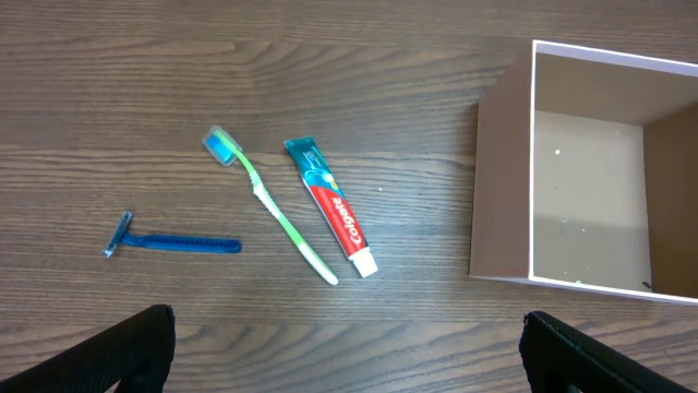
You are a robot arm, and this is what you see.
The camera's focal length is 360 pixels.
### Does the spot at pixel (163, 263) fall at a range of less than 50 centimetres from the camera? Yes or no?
Yes.

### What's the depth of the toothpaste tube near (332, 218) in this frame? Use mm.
321 millimetres.

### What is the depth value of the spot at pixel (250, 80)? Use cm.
36.1 centimetres.

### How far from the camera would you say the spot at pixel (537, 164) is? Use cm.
35.9 centimetres.

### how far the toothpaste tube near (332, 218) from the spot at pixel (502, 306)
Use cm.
17.9 centimetres.

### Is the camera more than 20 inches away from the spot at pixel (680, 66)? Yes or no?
No.

